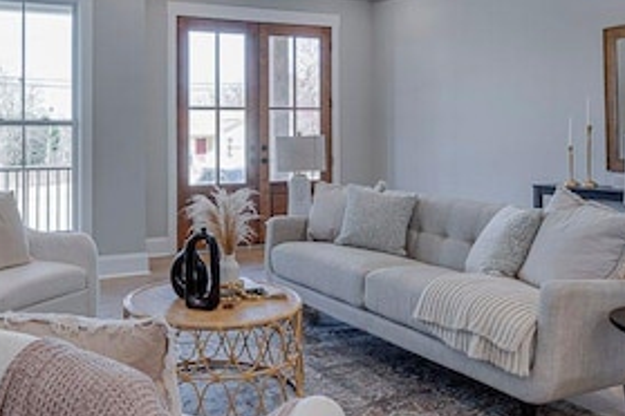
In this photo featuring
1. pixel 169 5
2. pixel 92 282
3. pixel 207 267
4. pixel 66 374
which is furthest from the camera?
pixel 169 5

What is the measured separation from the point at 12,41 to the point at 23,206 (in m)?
1.28

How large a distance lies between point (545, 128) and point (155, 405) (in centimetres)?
536

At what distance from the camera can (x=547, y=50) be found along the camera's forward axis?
584 centimetres

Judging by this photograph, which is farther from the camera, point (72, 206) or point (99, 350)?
point (72, 206)

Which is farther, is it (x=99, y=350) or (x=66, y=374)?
(x=99, y=350)

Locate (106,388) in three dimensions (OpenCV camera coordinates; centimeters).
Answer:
(-31, 27, 106)

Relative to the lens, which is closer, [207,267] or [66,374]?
[66,374]

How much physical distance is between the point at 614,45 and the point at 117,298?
4.00 m

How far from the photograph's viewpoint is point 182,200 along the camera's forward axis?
664cm

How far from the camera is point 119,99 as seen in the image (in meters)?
5.47

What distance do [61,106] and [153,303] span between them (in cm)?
293

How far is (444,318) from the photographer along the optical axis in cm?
306

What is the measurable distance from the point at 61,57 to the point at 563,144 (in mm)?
4006

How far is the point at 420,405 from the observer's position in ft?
10.5

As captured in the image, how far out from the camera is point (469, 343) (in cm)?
296

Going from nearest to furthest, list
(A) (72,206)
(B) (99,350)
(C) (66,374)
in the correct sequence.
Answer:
(C) (66,374)
(B) (99,350)
(A) (72,206)

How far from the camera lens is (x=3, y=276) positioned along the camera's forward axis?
11.0ft

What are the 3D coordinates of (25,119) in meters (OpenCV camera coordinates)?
(-2.22, -0.68, 5.16)

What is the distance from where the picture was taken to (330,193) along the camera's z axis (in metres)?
4.63

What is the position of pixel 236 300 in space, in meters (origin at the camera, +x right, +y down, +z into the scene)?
(-0.33, 0.39, 2.99)

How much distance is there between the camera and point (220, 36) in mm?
6737

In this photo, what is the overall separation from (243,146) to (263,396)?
4171 mm
